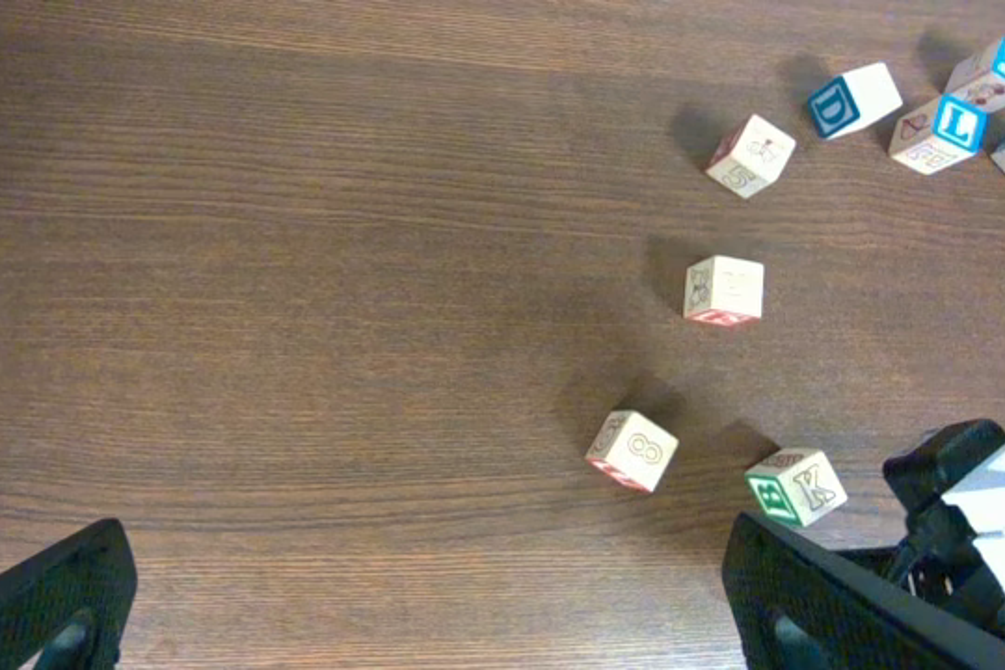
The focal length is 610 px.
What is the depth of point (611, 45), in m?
0.377
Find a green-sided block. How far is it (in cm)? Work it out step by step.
Pixel: (797, 486)
Opposite edges: (760, 505), (831, 467)
Size in the image = √((831 − 760)² + (505 − 467)²) = 81 px
Actual size ≈ 4.1 cm
Depth = focal length × actual size ÷ size in the image = 610 × 4.1 ÷ 81 = 30.9 cm
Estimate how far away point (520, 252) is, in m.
0.347
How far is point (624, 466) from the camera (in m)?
0.304
